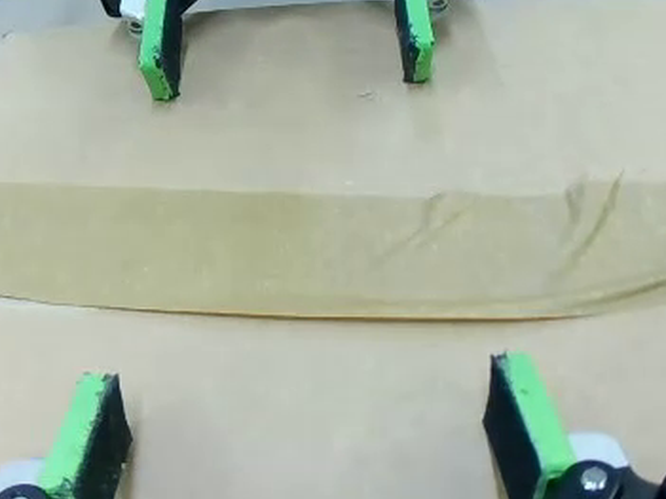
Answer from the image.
The camera is separated from pixel 534,253 by 192 millimeters.
The range from the camera to pixel 475,473 is 152 millimeters.
In camera coordinates, pixel 481,296 has a depth of 184 millimeters.
The depth of pixel 386,293 is 186 millimeters.
From the lens, pixel 429,429 is about 159 millimeters away.
Pixel 486,488 lies at roughly 149 millimeters from the camera.
The distance from the camera to pixel 486,382 comes out to 167 millimeters.
